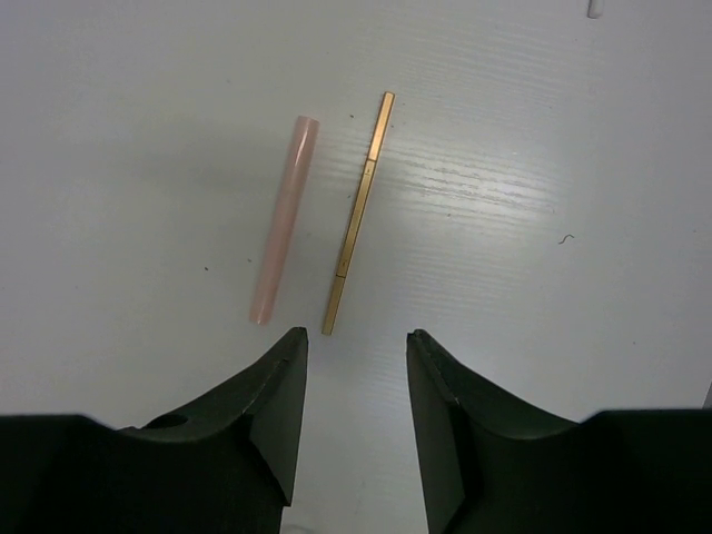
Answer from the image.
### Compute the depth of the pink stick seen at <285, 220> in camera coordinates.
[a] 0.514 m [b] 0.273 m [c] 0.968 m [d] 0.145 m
b

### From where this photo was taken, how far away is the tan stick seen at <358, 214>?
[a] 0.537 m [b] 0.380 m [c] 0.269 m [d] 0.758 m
c

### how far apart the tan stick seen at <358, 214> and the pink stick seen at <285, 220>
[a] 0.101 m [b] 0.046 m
b

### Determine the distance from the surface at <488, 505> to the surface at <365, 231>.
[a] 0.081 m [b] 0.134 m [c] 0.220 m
c

